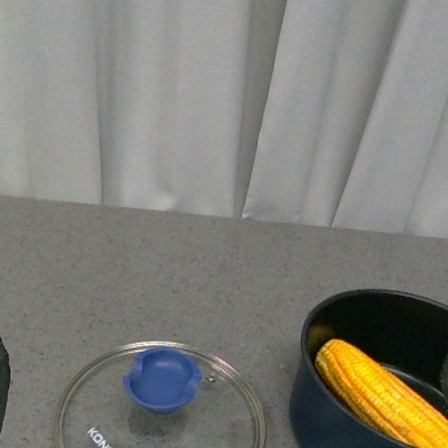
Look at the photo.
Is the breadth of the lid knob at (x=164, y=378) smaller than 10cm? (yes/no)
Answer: yes
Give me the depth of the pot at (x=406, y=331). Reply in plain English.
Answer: The estimated depth of the pot at (x=406, y=331) from the camera is 46.3cm.
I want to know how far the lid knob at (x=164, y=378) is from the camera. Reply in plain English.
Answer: The z-distance from the camera to the lid knob at (x=164, y=378) is 40.9cm.
